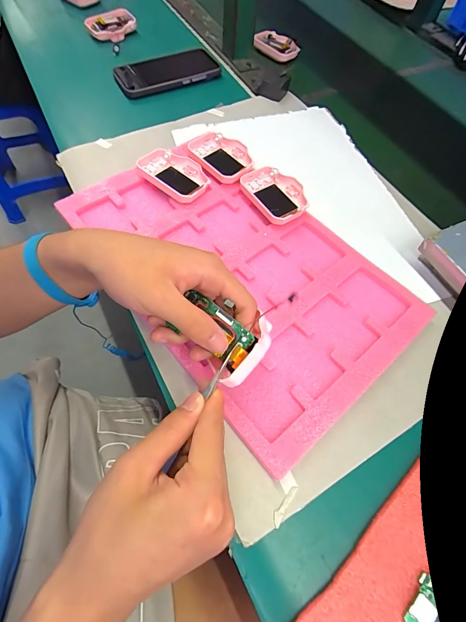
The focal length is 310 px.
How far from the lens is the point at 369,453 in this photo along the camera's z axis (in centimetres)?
27.0

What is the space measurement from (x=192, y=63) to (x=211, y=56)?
0.038 meters

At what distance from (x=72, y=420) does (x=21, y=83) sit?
979mm

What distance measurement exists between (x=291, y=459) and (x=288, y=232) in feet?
0.789

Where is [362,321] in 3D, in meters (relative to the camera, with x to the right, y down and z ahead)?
(0.131, 0.011, 0.316)

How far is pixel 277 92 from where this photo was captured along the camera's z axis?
498mm

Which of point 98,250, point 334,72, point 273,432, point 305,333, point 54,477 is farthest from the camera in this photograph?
point 334,72

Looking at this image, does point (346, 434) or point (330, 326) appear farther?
point (330, 326)

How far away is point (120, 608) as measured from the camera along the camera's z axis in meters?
0.173

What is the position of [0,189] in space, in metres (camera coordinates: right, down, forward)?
(-0.855, -0.446, 1.153)

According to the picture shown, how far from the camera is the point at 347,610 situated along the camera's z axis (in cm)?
21.6

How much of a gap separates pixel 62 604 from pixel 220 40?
2.500ft

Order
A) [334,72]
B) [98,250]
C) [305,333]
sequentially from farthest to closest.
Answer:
[334,72] > [305,333] > [98,250]

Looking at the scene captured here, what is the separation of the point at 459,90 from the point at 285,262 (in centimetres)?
60.1

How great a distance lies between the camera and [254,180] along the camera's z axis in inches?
15.40

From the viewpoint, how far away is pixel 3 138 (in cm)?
125.9

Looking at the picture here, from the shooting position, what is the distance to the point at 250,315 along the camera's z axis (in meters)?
0.247

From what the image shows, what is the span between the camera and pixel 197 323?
22.6 cm

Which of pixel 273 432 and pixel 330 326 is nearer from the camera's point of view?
pixel 273 432

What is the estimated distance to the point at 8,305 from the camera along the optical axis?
313mm

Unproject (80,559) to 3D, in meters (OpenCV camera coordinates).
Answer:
(-0.083, 0.136, 0.171)

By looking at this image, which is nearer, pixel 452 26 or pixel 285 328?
pixel 285 328

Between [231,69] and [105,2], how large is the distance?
0.345m
